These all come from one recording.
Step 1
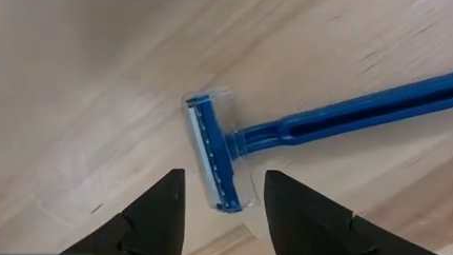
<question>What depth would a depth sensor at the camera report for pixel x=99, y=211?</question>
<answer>5.7 inches.</answer>
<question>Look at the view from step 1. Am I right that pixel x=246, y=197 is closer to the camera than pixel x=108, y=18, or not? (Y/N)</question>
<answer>N</answer>
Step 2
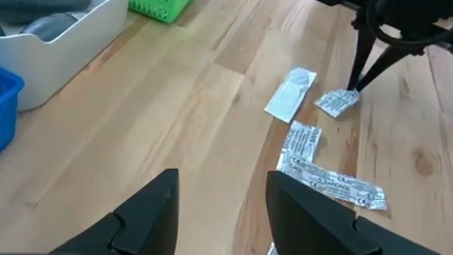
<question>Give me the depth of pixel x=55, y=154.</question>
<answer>10.2 inches.</answer>
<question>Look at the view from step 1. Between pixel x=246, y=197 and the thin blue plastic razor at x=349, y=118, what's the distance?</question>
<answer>Somewhere around 1.9 inches.</answer>
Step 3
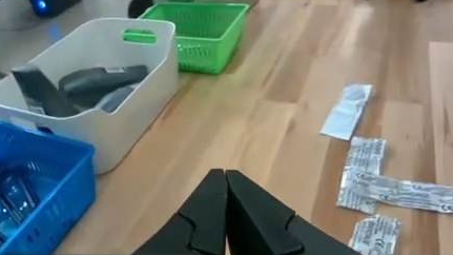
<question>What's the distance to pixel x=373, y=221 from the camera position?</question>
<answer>10.5 inches or so.</answer>
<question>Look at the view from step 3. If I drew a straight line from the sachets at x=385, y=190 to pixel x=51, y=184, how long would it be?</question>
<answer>It comes to 12.1 inches.</answer>
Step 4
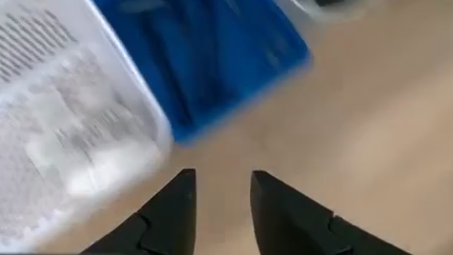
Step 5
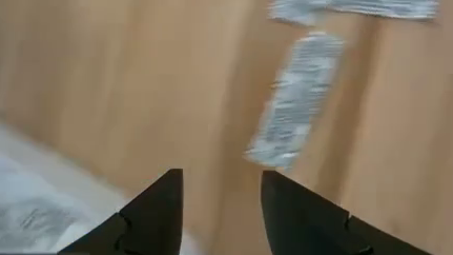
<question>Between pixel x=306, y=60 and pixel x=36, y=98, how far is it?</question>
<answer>It's about 6.7 inches.</answer>
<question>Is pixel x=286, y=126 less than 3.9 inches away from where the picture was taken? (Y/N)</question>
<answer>N</answer>
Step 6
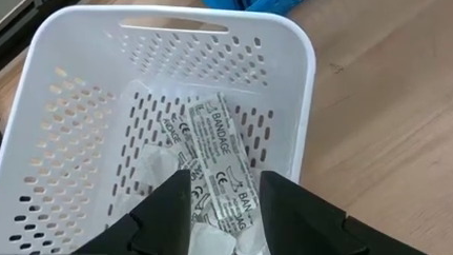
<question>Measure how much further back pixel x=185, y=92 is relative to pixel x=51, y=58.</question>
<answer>My estimate is 2.2 inches.</answer>
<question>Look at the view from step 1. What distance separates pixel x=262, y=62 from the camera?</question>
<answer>It's about 4.6 inches away.</answer>
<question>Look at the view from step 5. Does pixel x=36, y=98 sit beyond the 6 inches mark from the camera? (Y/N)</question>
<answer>Y</answer>
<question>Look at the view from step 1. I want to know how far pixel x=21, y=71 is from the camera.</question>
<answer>It's 4.7 inches away.</answer>
